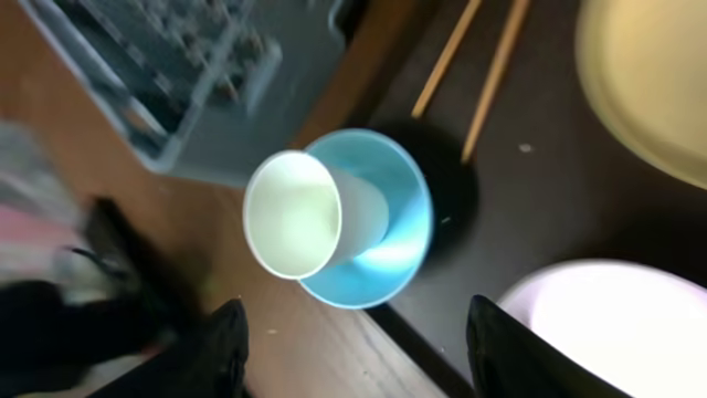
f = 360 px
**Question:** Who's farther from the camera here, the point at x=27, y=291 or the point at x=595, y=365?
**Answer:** the point at x=27, y=291

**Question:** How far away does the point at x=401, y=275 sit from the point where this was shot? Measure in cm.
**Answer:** 23 centimeters

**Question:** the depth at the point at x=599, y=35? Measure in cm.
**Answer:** 21 centimeters

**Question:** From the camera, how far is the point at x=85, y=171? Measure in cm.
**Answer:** 54 centimeters

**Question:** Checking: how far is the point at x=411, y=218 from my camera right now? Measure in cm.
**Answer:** 26 centimeters

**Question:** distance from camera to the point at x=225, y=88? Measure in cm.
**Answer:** 26 centimeters

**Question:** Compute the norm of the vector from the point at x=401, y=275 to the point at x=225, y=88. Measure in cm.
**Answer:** 18 centimeters

